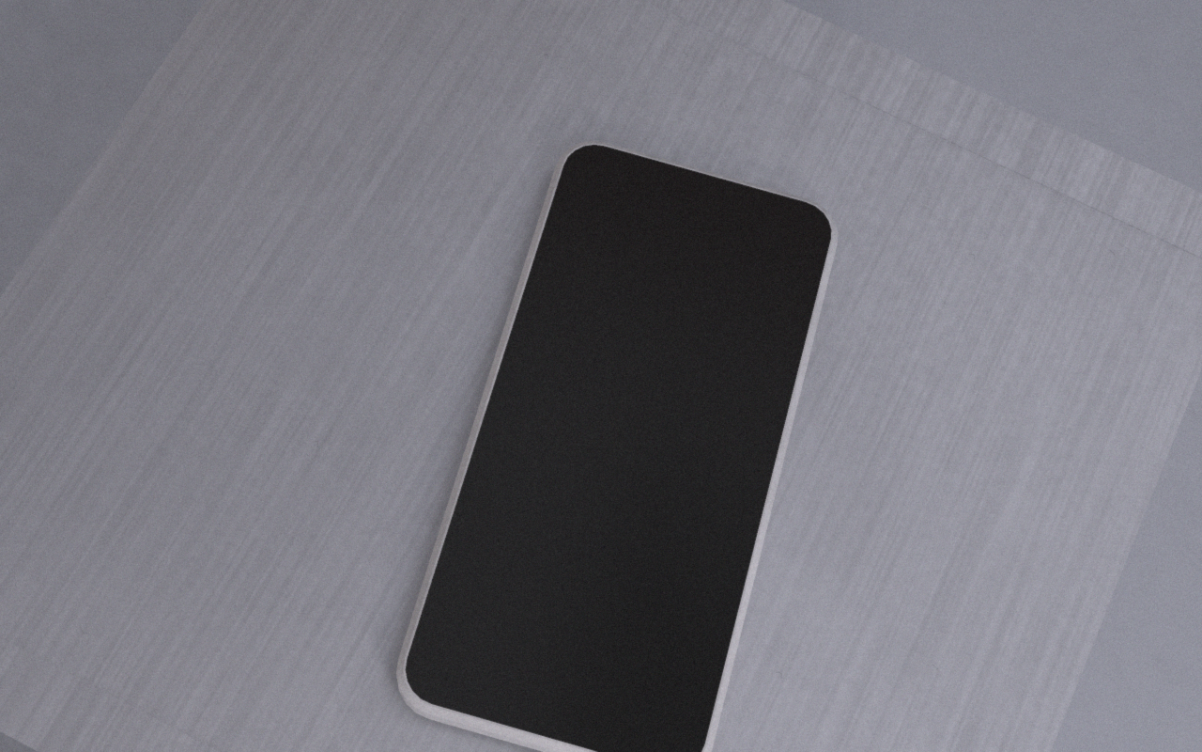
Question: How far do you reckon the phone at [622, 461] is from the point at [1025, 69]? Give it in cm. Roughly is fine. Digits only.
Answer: 51

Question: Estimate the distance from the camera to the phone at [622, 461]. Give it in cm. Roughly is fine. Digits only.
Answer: 45

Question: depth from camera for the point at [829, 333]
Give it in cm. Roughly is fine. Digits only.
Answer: 47

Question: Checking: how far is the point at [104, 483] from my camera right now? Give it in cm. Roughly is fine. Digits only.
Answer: 45

